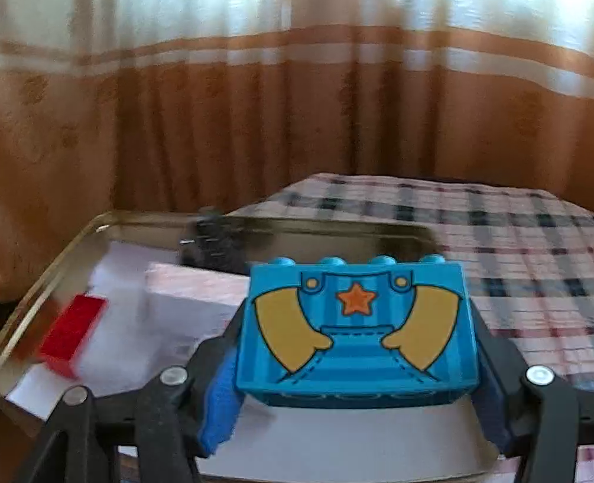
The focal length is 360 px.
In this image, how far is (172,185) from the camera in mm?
1101

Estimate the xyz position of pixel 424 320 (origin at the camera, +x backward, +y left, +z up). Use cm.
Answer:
(-8.9, -3.3, -2.1)

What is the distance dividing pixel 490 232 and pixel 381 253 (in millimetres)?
145

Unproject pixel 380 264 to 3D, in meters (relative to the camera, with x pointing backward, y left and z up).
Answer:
(-0.101, -0.024, -0.007)

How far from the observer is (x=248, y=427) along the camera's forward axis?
0.18m

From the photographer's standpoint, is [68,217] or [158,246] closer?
[158,246]

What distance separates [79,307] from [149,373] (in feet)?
0.27

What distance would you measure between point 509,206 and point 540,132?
16.1cm

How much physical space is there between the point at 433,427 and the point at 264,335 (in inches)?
5.40

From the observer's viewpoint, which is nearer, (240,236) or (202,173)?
(240,236)

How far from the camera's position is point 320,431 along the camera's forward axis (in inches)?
7.03

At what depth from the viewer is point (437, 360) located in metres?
0.08

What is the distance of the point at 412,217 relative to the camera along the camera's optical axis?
1.190 feet

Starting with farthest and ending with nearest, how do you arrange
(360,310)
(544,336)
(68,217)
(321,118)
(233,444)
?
(68,217) > (321,118) > (544,336) > (233,444) > (360,310)

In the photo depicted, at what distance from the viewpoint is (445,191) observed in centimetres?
39.5

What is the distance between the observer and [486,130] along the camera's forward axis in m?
0.49

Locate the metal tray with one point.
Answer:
(42, 282)

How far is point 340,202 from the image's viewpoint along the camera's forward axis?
1.269 ft
